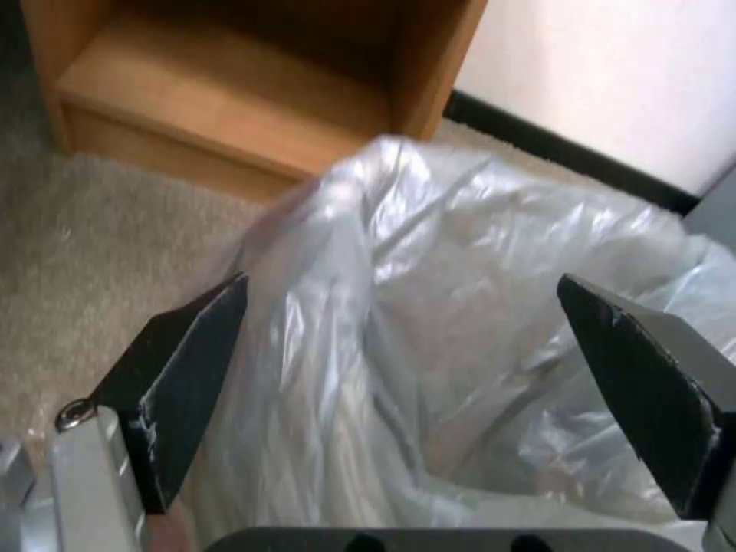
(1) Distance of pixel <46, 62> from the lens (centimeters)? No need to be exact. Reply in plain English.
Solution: Judging by eye, pixel <46, 62> is 36 cm from the camera.
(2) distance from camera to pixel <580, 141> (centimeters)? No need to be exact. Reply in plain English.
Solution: From the lens, pixel <580, 141> is about 81 cm away.
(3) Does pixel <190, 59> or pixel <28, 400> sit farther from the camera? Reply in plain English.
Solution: In terms of distance to the camera, between pixel <190, 59> and pixel <28, 400> the larger belongs to pixel <190, 59>.
